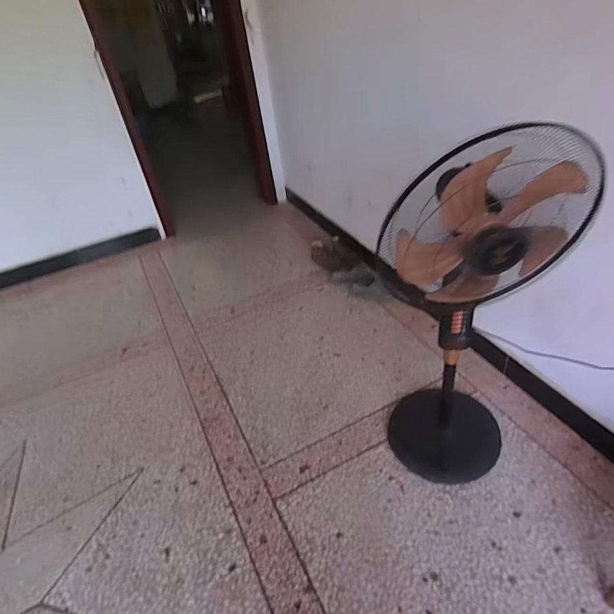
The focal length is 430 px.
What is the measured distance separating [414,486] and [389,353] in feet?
2.25

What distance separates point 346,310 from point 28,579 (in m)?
1.69

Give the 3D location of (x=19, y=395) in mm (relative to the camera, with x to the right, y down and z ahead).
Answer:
(-1355, 420, 2076)

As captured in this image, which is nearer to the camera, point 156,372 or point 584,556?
point 584,556

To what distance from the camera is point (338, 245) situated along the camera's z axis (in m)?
2.74

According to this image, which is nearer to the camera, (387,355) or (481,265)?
(481,265)

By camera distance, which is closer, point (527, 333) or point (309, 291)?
point (527, 333)

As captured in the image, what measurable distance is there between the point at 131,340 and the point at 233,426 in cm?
88.2

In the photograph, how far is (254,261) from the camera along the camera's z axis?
115.48 inches

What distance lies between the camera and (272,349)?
7.095 feet

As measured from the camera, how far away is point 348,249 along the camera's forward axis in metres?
2.68

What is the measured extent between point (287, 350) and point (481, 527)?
1144 mm

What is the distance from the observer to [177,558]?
4.573 ft

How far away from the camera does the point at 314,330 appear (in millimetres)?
2215

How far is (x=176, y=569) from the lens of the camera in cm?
136.7

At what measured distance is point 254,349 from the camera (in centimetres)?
217.8

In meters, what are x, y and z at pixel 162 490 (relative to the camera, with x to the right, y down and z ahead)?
(-0.531, 0.677, 1.598)

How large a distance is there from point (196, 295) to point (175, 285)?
0.23 meters

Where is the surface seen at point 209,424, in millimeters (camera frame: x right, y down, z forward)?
(-408, 494, 1815)

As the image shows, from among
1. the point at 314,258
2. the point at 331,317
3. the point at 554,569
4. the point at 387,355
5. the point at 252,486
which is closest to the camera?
the point at 554,569

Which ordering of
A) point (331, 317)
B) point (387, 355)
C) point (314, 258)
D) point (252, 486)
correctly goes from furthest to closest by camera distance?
point (314, 258), point (331, 317), point (387, 355), point (252, 486)

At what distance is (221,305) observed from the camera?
2493 mm

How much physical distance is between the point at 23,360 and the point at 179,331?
779 mm
